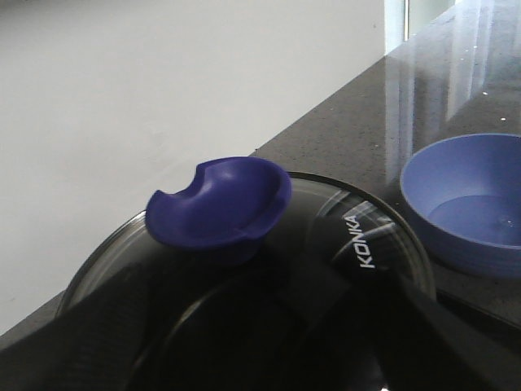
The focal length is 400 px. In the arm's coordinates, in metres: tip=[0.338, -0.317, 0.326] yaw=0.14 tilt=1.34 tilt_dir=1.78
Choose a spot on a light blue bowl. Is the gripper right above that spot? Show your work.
Light blue bowl: at (460, 183)
Where the gripper would land: (288, 383)
Gap right in the image ~ 0.160 m
Gap up in the image ~ 0.241 m
Image right, in the arm's axes = (cos(yaw), sin(yaw)) = (cos(0.14), sin(0.14)) = (0.990, 0.140)
Image up, in the arm's axes = (-sin(yaw), cos(yaw)) = (-0.140, 0.990)
Move = gap right * image right + gap up * image up = 0.160 * (0.990, 0.140) + 0.241 * (-0.140, 0.990) = (0.125, 0.261) m
Target = tip + move = (0.338, -0.317) + (0.125, 0.261) = (0.463, -0.056) m
Distance to move = sqrt(0.125**2 + 0.261**2) = 0.289 m
Lined up (within 0.02 m)? 0.289 >= 0.02, so no
